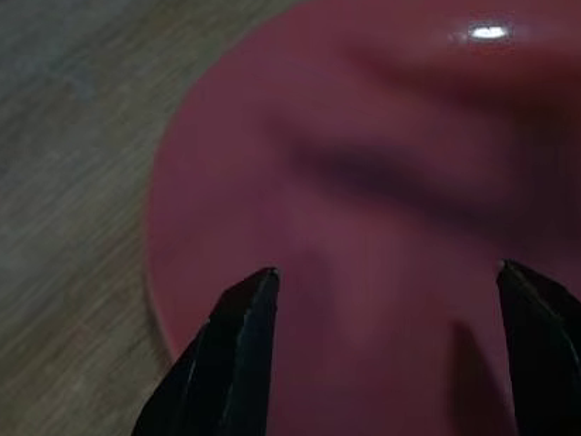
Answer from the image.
What depth would a depth sensor at the camera report for the plate seen at (x=475, y=157) (centimetres)? No need to be exact. Return JSON.
Answer:
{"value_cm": 16}
Which is further off, the spot at pixel (x=567, y=333) or the spot at pixel (x=402, y=257)? Return JSON.
Answer:
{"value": "spot at pixel (x=402, y=257)"}
I need to know which of the spot at pixel (x=436, y=119) and the spot at pixel (x=174, y=67) is farther from the camera. Return JSON.
Answer:
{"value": "spot at pixel (x=174, y=67)"}
Estimate the camera's range to the spot at pixel (x=165, y=241). I need it in centimetres. No need to be exact. Return JSON.
Answer:
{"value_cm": 14}
